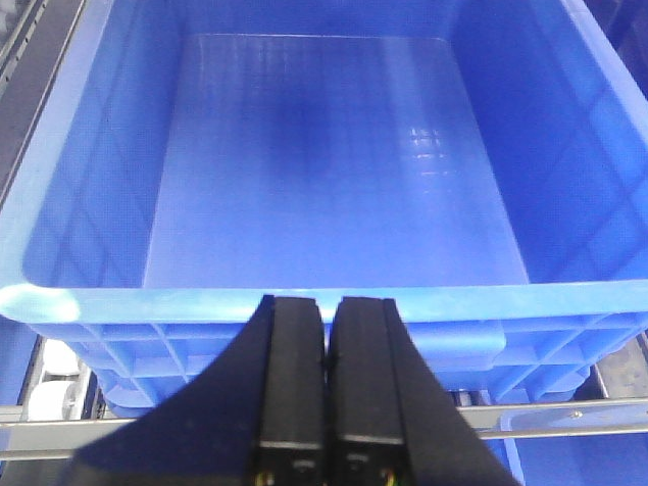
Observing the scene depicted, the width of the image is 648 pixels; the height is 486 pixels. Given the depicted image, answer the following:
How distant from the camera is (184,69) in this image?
50.7cm

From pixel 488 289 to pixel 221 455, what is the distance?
0.547 feet

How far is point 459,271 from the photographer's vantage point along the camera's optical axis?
1.293 ft

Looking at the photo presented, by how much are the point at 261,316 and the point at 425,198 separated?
345mm

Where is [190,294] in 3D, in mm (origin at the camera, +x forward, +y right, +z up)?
(201, -53, -21)

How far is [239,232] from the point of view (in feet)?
1.31

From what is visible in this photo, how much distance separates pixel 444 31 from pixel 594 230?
328mm

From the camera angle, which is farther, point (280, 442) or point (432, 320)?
point (432, 320)

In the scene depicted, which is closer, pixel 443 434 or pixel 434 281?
pixel 443 434

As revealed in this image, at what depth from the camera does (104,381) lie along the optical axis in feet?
0.93

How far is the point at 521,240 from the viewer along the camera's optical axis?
0.40 metres

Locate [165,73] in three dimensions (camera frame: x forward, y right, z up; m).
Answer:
(0.450, -0.144, 0.155)

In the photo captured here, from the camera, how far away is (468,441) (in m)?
0.08

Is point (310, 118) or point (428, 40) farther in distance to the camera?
point (428, 40)

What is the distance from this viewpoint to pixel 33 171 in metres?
0.23

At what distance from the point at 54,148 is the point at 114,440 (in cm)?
21.3

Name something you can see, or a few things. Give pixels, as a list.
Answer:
- empty blue bin [253,300]

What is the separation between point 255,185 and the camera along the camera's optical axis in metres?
0.43
